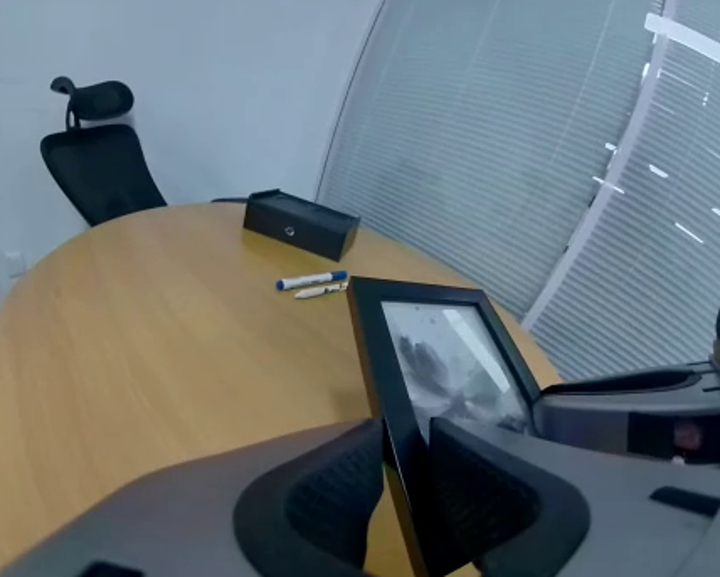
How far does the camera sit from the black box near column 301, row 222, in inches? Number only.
23.0
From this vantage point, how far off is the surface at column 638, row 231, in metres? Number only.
0.461
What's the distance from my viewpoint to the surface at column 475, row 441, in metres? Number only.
0.071
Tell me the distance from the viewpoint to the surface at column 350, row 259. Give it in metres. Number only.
0.644
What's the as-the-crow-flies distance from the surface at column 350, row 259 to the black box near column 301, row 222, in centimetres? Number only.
14.8
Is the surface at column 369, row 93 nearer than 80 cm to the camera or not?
no
